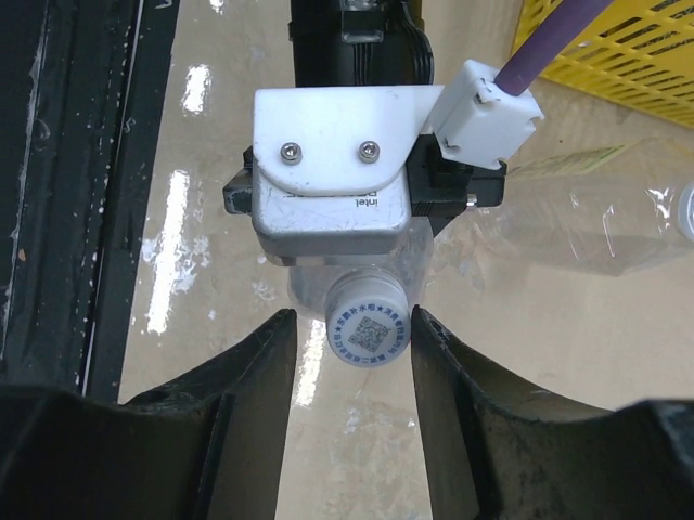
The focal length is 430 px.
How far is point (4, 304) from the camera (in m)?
0.36
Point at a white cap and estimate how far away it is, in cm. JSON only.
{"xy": [367, 309], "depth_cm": 14.3}
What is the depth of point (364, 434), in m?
0.45
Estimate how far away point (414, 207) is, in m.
0.12
